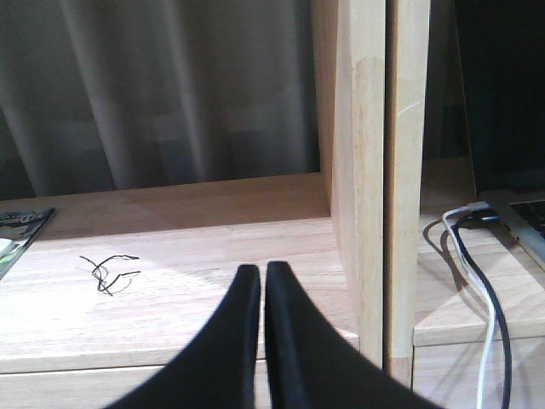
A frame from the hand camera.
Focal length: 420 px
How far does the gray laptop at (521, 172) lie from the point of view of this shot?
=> 480 millimeters
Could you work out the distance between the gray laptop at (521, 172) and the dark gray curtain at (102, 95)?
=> 551 millimeters
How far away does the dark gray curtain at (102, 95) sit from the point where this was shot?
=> 613 millimeters
